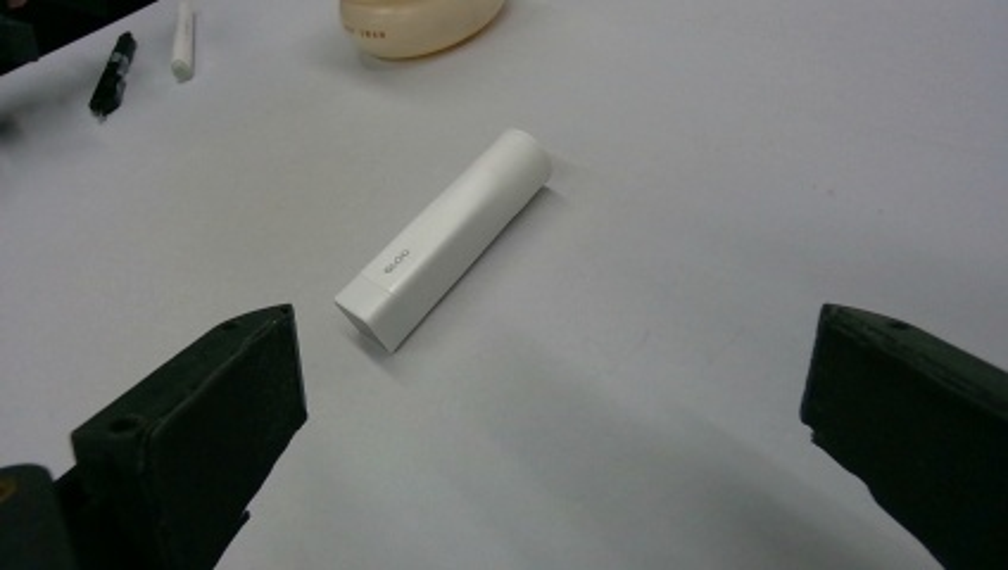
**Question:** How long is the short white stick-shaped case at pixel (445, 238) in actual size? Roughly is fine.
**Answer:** 9 cm

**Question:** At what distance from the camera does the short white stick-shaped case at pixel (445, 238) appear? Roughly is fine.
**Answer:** 17 cm

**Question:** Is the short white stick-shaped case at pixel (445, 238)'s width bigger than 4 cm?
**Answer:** No

